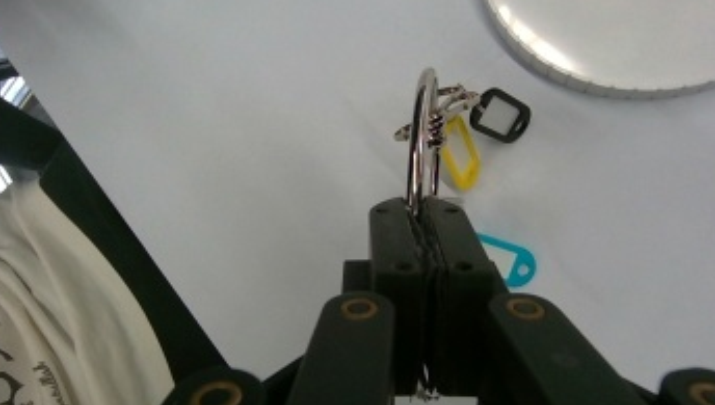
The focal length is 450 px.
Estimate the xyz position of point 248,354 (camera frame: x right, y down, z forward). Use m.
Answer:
(-0.069, 0.097, 0.289)

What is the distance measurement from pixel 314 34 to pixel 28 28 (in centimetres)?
25.3

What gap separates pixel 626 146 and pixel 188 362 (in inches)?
14.37

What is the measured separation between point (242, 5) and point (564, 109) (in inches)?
8.29

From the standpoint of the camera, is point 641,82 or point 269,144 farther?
point 269,144

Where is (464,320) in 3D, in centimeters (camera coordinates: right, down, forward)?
(1.9, 2.1, 8.0)

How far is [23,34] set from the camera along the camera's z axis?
369 mm

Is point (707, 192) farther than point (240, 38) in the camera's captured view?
No

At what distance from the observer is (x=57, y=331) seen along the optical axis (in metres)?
0.382

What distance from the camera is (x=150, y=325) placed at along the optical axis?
1.313ft

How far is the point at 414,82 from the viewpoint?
0.845ft

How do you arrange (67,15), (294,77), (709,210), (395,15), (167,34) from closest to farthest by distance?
(709,210) → (395,15) → (294,77) → (167,34) → (67,15)

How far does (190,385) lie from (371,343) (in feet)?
0.079

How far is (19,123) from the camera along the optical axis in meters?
0.510

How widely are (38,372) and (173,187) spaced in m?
0.208

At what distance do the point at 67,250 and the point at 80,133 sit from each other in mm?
135

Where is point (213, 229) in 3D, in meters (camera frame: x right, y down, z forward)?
(-0.095, 0.018, 0.301)

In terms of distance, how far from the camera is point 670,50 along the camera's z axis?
20.4 cm

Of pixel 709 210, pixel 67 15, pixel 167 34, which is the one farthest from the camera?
pixel 67 15

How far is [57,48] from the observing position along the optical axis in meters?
0.356

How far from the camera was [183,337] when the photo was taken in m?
0.391

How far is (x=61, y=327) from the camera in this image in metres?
0.386

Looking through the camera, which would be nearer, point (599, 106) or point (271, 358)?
point (599, 106)
